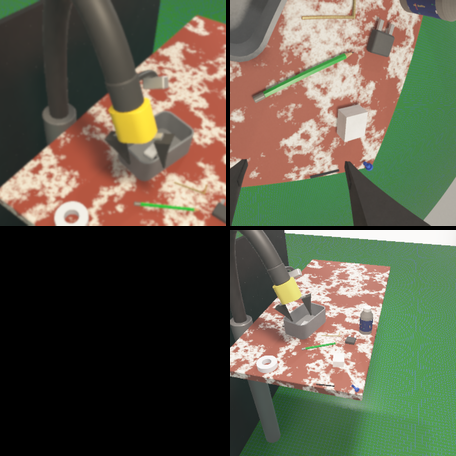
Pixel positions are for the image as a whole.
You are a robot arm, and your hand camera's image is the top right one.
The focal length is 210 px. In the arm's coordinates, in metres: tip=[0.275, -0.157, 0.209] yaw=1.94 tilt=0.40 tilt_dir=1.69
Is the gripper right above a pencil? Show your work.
Pencil: at (300, 76)
Where the gripper would land: (260, 90)
Error right in the picture ≈ 0.048 m
Error up in the picture ≈ 0.013 m
Picture right, in the arm's axes = (cos(yaw), sin(yaw)) = (cos(1.94), sin(1.94)) = (-0.361, 0.933)
Picture up, in the arm's axes = (-sin(yaw), cos(yaw)) = (-0.933, -0.361)
Move = error right · picture right + error up · picture up = 0.048 · (-0.361, 0.933) + 0.013 · (-0.933, -0.361) = (-0.029, 0.040) m
Target = tip + move = (0.275, -0.157) + (-0.029, 0.040) = (0.246, -0.117) m
Length of the move = √((-0.029)² + 0.040²) = 0.049 m
Lined up (within 0.02 m)? 0.049 ≥ 0.02, so no
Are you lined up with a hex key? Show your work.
Hex key: at (333, 16)
Where the gripper would land: (260, 90)
Error right in the picture ≈ 0.092 m
Error up in the picture ≈ 0.086 m
Picture right, in the arm's axes = (cos(yaw), sin(yaw)) = (cos(1.94), sin(1.94)) = (-0.361, 0.933)
Picture up, in the arm's axes = (-sin(yaw), cos(yaw)) = (-0.933, -0.361)
Move = error right · picture right + error up · picture up = 0.092 · (-0.361, 0.933) + 0.086 · (-0.933, -0.361) = (-0.113, 0.055) m
Target = tip + move = (0.275, -0.157) + (-0.113, 0.055) = (0.162, -0.102) m
Length of the move = √((-0.113)² + 0.055²) = 0.126 m
Lined up (within 0.02 m)? 0.126 ≥ 0.02, so no
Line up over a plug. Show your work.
Plug: at (381, 40)
Where the gripper would land: (260, 90)
Error right in the picture ≈ 0.163 m
Error up in the picture ≈ 0.056 m
Picture right, in the arm's axes = (cos(yaw), sin(yaw)) = (cos(1.94), sin(1.94)) = (-0.361, 0.933)
Picture up, in the arm's axes = (-sin(yaw), cos(yaw)) = (-0.933, -0.361)
Move = error right · picture right + error up · picture up = 0.163 · (-0.361, 0.933) + 0.056 · (-0.933, -0.361) = (-0.111, 0.132) m
Target = tip + move = (0.275, -0.157) + (-0.111, 0.132) = (0.164, -0.025) m
Length of the move = √((-0.111)² + 0.132²) = 0.172 m
Lined up to begin with (within 0.02 m)? 0.172 ≥ 0.02, so no
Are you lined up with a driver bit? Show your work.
Driver bit: at (324, 173)
Where the gripper would land: (260, 90)
Error right in the picture ≈ 0.092 m
Error up in the picture ≈ -0.178 m
Picture right, in the arm's axes = (cos(yaw), sin(yaw)) = (cos(1.94), sin(1.94)) = (-0.361, 0.933)
Picture up, in the arm's axes = (-sin(yaw), cos(yaw)) = (-0.933, -0.361)
Move = error right · picture right + error up · picture up = 0.092 · (-0.361, 0.933) + (-0.178) · (-0.933, -0.361) = (0.133, 0.150) m
Target = tip + move = (0.275, -0.157) + (0.133, 0.150) = (0.408, -0.007) m
Length of the move = √(0.133² + 0.150²) = 0.200 m
Lined up (within 0.02 m)? 0.200 ≥ 0.02, so no
